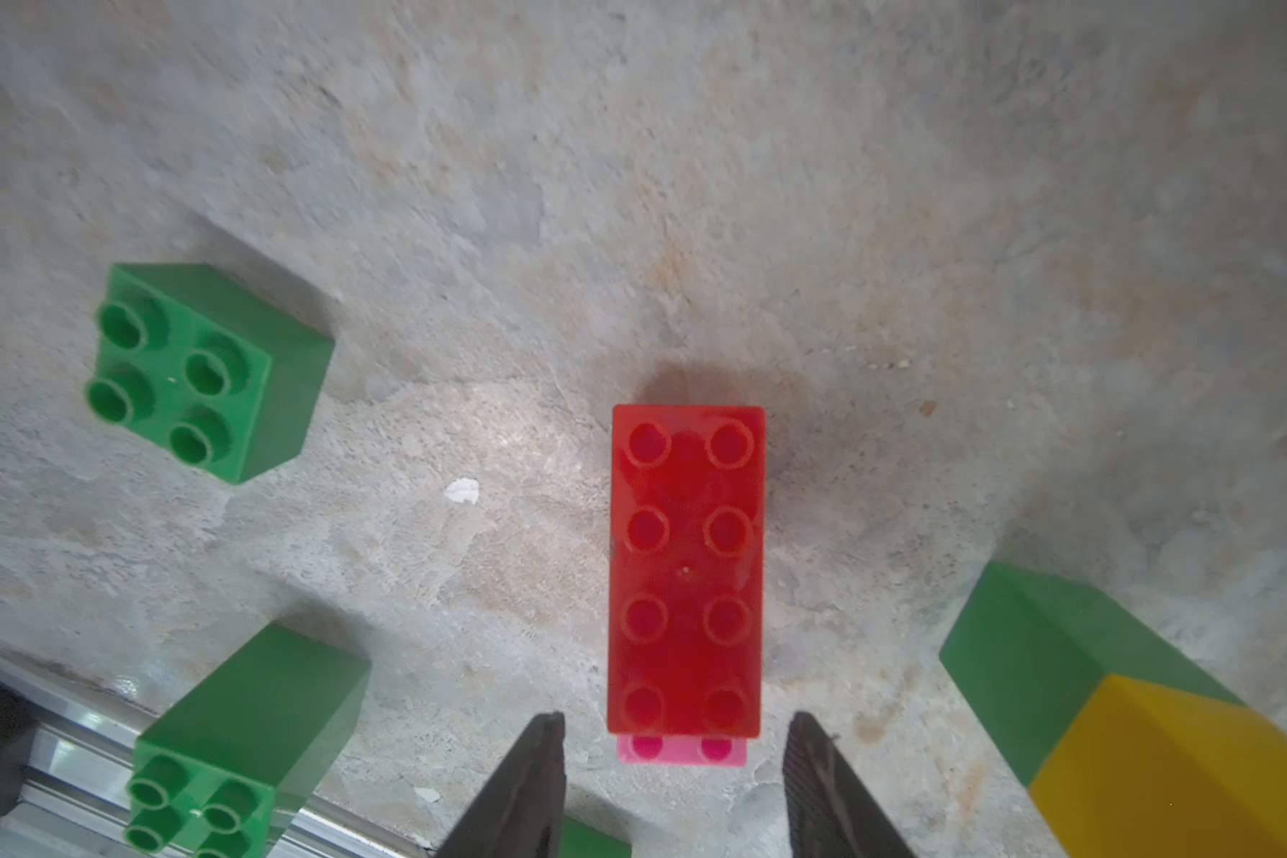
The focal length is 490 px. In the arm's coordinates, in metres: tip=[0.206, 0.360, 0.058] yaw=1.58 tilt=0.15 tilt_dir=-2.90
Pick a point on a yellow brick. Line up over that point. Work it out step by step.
Yellow brick: pixel (1173, 778)
Going straight down, the gripper lands at: (675, 729)
Error right in the image ≈ 0.084 m
Error up in the image ≈ 0.004 m
Image right, in the arm's axes = (cos(yaw), sin(yaw)) = (cos(1.58), sin(1.58)) = (-0.009, 1.000)
Image up, in the arm's axes = (-sin(yaw), cos(yaw)) = (-1.000, -0.009)
Move = error right × image right + error up × image up = 0.084 × (-0.009, 1.000) + 0.004 × (-1.000, -0.009) = (-0.005, 0.084) m
Target = tip + move = (0.206, 0.360) + (-0.005, 0.084) = (0.201, 0.444) m
Length of the move = √((-0.005)² + 0.084²) = 0.084 m
Already lined up (within 0.02 m)? 0.084 ≥ 0.02, so no
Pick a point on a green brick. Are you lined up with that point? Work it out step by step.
Green brick: pixel (209, 367)
Going straight down, the gripper lands at: (675, 729)
Error right in the image ≈ -0.098 m
Error up in the image ≈ 0.062 m
Image right, in the arm's axes = (cos(yaw), sin(yaw)) = (cos(1.58), sin(1.58)) = (-0.009, 1.000)
Image up, in the arm's axes = (-sin(yaw), cos(yaw)) = (-1.000, -0.009)
Move = error right × image right + error up × image up = -0.098 × (-0.009, 1.000) + 0.062 × (-1.000, -0.009) = (-0.061, -0.099) m
Target = tip + move = (0.206, 0.360) + (-0.061, -0.099) = (0.145, 0.261) m
Length of the move = √((-0.061)² + (-0.099)²) = 0.116 m
Lined up (within 0.02 m)? 0.116 ≥ 0.02, so no
